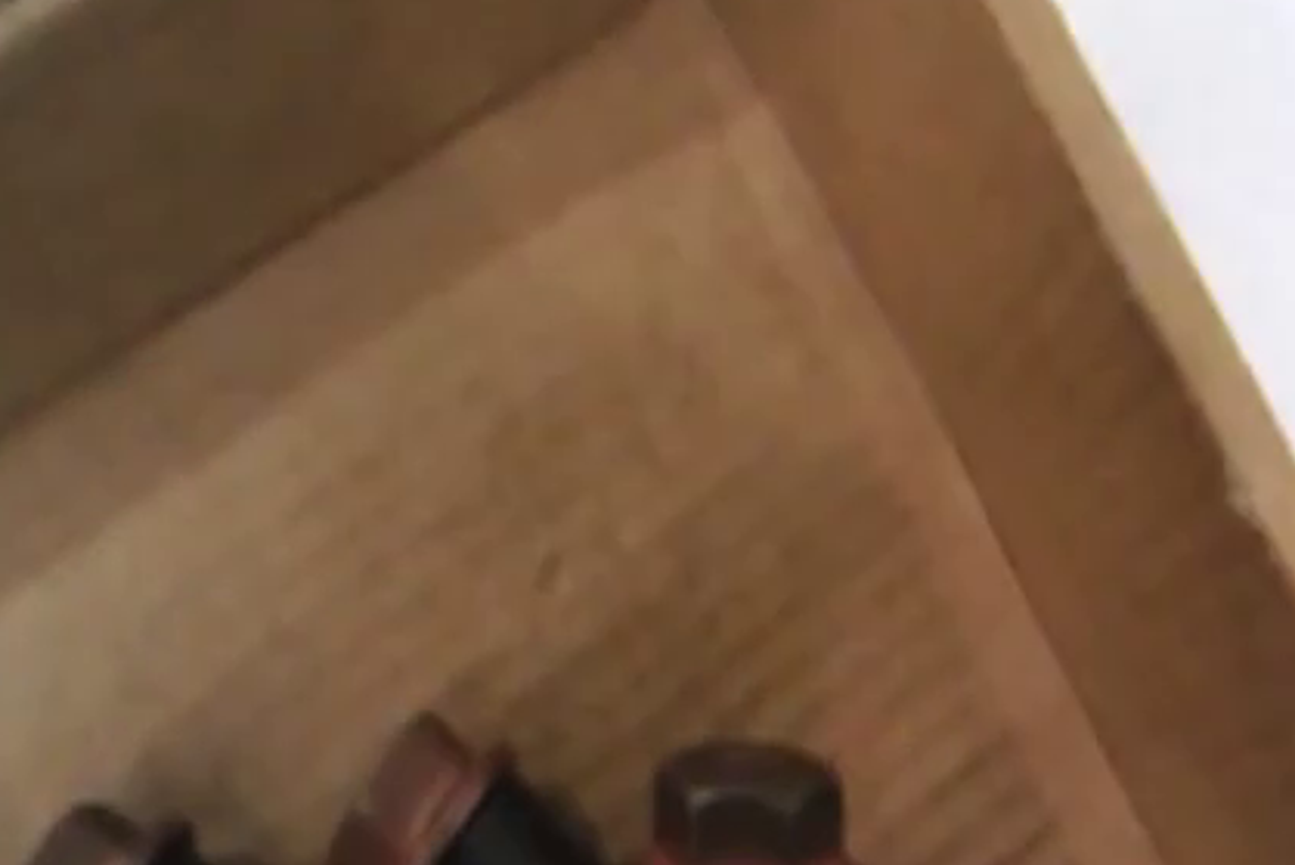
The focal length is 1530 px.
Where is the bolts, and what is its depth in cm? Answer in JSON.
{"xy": [748, 823], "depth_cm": 10.3}
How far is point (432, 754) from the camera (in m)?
0.170
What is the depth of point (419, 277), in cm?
19.9
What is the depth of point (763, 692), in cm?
19.2
